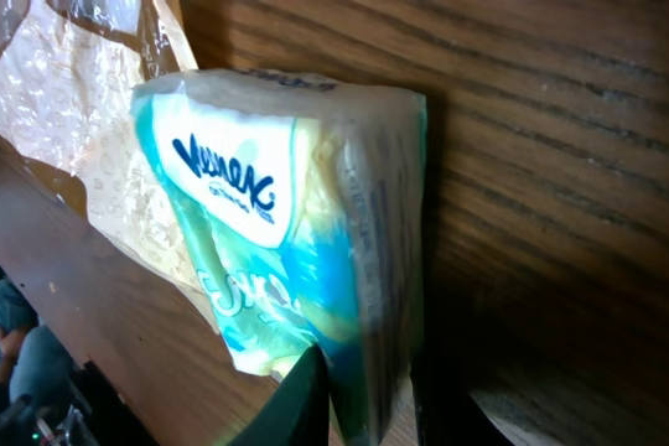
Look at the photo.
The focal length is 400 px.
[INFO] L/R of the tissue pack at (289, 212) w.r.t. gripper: left
